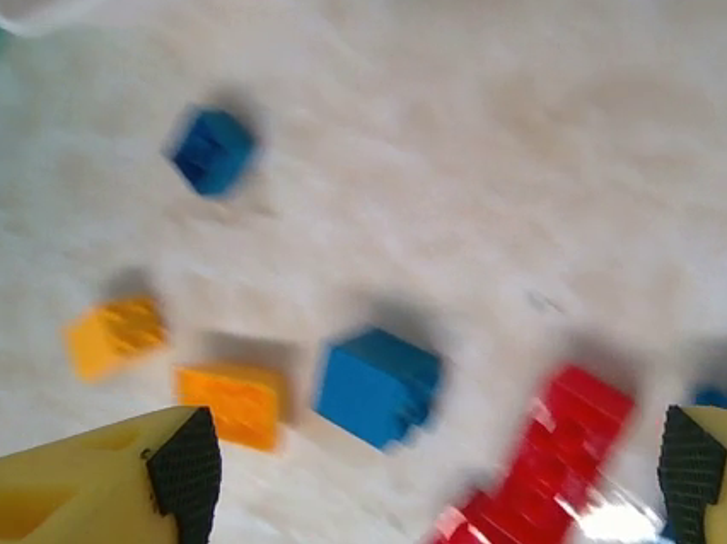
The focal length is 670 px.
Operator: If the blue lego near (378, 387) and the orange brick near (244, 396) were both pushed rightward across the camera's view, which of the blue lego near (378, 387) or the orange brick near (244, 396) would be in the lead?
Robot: The blue lego
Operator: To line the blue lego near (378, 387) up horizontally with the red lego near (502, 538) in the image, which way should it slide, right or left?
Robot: Right
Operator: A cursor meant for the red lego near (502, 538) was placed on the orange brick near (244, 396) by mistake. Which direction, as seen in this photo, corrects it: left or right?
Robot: Right
